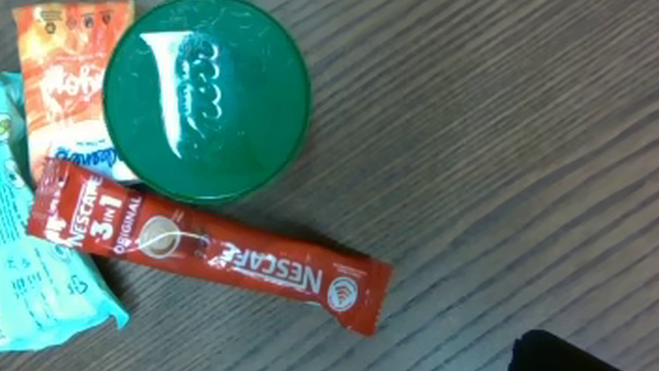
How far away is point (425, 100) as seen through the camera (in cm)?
27.8

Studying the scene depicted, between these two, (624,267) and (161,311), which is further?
(624,267)

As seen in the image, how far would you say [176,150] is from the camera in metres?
0.185

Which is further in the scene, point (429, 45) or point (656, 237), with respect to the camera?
point (656, 237)

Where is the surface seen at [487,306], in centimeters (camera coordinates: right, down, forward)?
(6.9, 5.4, 29.5)

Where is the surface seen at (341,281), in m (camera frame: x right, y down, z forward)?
(0.004, 0.042, 0.274)

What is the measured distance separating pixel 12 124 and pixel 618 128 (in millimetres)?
260

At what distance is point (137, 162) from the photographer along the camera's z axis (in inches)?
7.26

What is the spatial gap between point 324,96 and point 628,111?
0.435 feet

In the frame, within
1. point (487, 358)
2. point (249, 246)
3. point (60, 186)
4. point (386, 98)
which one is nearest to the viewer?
point (60, 186)

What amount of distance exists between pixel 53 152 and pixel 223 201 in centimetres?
9.0

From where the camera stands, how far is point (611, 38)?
28.4cm

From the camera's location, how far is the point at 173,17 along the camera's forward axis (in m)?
0.178

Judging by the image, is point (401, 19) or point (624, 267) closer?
point (401, 19)

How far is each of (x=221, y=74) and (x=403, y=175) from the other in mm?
122

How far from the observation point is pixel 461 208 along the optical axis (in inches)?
11.29

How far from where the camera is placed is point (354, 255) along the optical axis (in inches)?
11.02

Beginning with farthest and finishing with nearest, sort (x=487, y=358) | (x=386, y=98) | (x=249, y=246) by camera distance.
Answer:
(x=487, y=358) > (x=386, y=98) > (x=249, y=246)

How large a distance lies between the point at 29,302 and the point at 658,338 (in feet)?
0.917

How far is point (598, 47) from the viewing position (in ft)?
0.931

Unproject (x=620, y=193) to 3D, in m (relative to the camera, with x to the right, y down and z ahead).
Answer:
(0.126, 0.003, 0.295)

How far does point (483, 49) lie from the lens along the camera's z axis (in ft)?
0.911

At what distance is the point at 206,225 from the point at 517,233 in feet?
0.457
